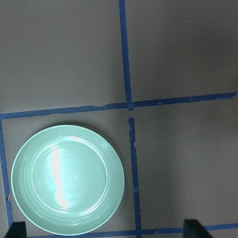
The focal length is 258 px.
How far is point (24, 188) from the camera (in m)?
0.480
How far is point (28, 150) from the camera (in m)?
0.471
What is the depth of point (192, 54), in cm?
44.7
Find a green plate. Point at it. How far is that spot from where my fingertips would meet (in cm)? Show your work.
Where the fingertips would meet: at (102, 227), depth ≈ 16.0 cm
Green plate: at (68, 179), depth ≈ 48.1 cm
Ahead = object depth − fingertip depth = 48.1 − 16.0 = 32.1 cm
Right of the fingertips ≈ -3.9 cm
Down from the fingertips ≈ 2.6 cm
Total distance = √(ahead² + right² + down²) = √(32.1² + (-3.9)² + 2.6²) = 32.4 cm
